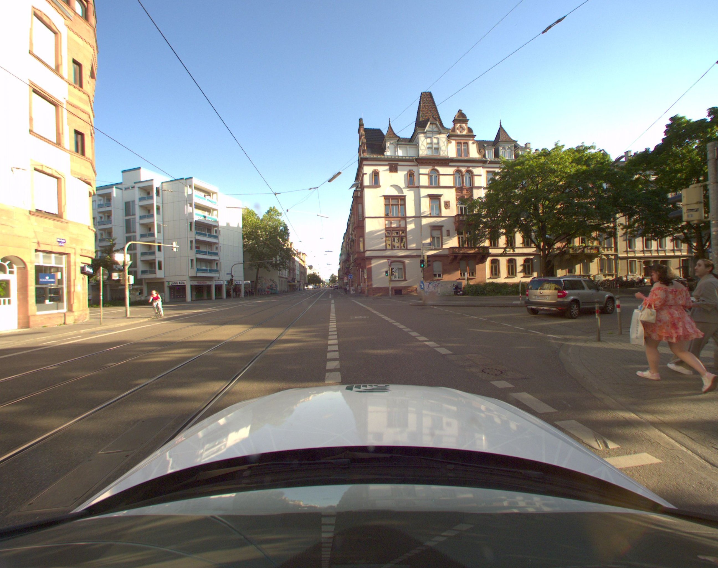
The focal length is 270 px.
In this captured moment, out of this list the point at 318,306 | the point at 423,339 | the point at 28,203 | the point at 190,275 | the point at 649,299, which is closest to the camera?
the point at 649,299

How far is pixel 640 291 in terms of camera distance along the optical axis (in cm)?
398

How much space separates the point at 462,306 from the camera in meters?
16.0

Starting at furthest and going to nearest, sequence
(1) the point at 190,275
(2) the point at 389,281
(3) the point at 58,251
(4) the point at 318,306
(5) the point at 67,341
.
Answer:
(1) the point at 190,275 → (2) the point at 389,281 → (4) the point at 318,306 → (3) the point at 58,251 → (5) the point at 67,341

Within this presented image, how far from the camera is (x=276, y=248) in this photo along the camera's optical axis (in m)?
58.4

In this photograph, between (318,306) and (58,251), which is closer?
(58,251)

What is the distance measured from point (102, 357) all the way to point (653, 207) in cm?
3426

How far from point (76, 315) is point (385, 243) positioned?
88.4 ft

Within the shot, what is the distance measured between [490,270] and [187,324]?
110 ft

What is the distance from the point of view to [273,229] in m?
58.7

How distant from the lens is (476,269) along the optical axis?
3466 centimetres

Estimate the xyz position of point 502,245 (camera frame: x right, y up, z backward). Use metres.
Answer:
(18.13, 4.78, -35.25)

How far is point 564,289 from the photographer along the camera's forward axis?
10365mm

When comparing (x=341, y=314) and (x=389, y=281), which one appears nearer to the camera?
(x=341, y=314)

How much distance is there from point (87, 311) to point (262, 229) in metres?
44.3

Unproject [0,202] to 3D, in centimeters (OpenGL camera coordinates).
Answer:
(-1443, 314, -1066)

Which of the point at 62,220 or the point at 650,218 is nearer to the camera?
the point at 62,220

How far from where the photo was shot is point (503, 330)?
27.2 feet

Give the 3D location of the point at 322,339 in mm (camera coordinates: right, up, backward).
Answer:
(-1132, -1554, -7403)

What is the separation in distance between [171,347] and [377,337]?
18.7 feet

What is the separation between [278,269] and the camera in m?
59.8

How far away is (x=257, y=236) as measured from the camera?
54.9 metres

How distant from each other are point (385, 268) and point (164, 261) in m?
34.0
